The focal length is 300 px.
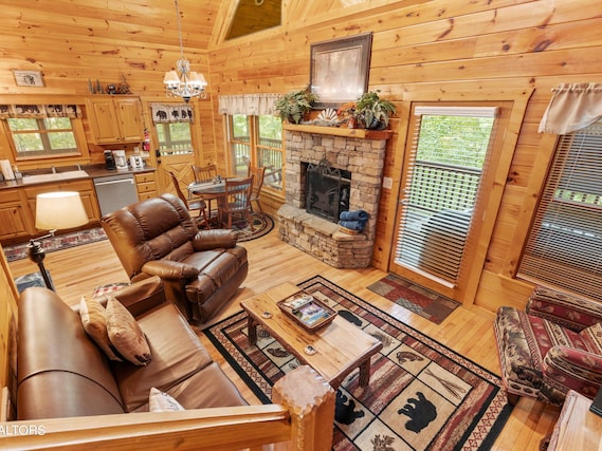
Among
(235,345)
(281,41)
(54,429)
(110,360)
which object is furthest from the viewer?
(281,41)

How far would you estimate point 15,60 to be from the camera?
14.1 ft

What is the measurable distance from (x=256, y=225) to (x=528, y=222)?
12.5 ft

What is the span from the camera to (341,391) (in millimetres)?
2278

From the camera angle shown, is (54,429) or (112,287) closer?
(54,429)

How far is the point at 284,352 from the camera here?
2.63 meters

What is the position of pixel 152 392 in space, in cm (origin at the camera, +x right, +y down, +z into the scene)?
(-77, 86, 154)

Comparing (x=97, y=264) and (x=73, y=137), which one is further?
(x=73, y=137)

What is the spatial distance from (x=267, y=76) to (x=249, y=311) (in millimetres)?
3899

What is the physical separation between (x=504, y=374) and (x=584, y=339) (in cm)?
64

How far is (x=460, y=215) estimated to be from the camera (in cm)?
319

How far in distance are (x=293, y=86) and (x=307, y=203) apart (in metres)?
1.74

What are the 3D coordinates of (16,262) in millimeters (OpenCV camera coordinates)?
(-3809, 496, 3911)

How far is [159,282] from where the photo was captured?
2.46 meters

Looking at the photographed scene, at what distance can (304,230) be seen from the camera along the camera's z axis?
4.36m

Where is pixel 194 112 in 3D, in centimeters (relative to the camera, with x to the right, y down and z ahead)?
(-225, -237, 629)

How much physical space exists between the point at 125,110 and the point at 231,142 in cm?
201

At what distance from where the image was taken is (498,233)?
2961 mm

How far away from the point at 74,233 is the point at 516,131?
5999 mm

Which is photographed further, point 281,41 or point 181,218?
point 281,41

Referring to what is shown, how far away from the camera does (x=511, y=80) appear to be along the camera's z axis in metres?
2.60

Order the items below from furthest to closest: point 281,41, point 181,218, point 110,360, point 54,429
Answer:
point 281,41 → point 181,218 → point 110,360 → point 54,429

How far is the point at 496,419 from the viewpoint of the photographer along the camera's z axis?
7.01 ft
